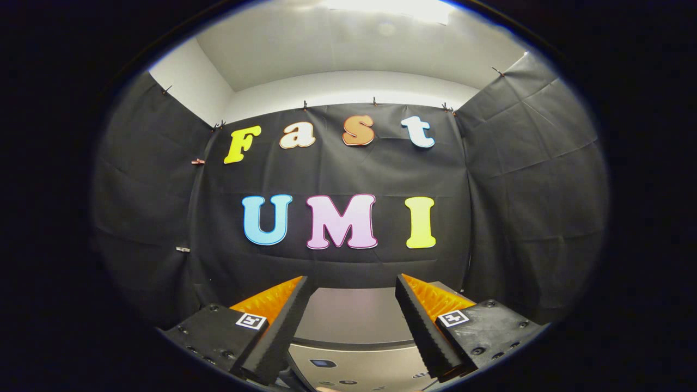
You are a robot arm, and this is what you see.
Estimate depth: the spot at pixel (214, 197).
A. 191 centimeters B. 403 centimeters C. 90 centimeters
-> C
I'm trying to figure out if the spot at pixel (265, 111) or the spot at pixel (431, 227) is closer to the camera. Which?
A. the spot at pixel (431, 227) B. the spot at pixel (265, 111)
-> A
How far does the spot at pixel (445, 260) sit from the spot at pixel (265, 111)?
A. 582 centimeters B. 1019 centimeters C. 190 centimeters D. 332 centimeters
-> C
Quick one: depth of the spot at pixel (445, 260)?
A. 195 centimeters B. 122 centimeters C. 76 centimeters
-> C
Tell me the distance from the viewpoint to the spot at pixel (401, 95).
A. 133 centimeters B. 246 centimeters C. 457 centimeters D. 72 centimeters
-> A
